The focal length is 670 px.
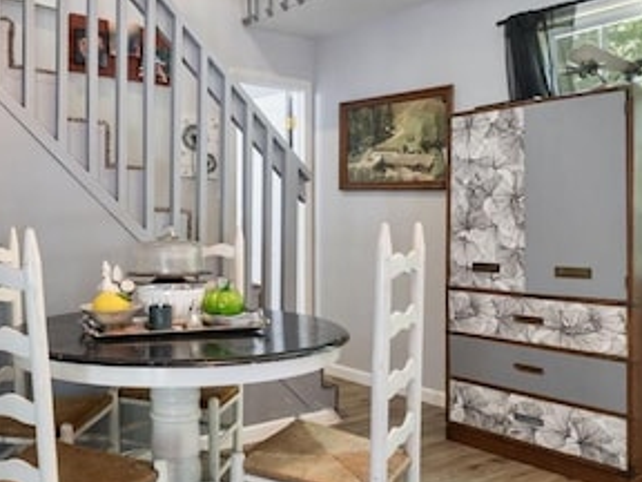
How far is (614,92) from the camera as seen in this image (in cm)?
316

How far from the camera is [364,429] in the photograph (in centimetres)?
375

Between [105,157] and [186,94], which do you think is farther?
[186,94]

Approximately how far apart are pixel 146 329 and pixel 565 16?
284cm

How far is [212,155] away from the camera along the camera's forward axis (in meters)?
4.61

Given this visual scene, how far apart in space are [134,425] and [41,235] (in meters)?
0.97

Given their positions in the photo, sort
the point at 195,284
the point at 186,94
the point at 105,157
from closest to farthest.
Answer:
the point at 195,284
the point at 105,157
the point at 186,94

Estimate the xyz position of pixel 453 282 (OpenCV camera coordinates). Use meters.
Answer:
(0.64, 0.21, 3.71)

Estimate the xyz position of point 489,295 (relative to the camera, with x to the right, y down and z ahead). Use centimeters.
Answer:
(78, 26, 354)

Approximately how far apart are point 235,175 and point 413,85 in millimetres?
1606

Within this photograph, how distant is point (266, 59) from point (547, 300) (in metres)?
2.54

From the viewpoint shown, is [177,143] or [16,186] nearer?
[16,186]

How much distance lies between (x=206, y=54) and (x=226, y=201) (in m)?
0.76

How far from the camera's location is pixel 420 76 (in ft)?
14.6

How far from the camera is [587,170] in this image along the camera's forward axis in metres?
3.24

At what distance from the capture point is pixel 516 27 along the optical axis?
3.85 m

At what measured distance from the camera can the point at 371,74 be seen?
4723 millimetres

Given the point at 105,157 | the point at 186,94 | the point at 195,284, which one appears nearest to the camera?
the point at 195,284

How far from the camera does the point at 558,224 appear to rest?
3.32 metres

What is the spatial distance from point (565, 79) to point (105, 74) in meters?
2.42

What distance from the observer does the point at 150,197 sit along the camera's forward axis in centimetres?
306

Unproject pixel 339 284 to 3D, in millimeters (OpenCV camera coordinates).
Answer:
(94, 302, 4895)

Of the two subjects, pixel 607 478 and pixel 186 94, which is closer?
pixel 607 478
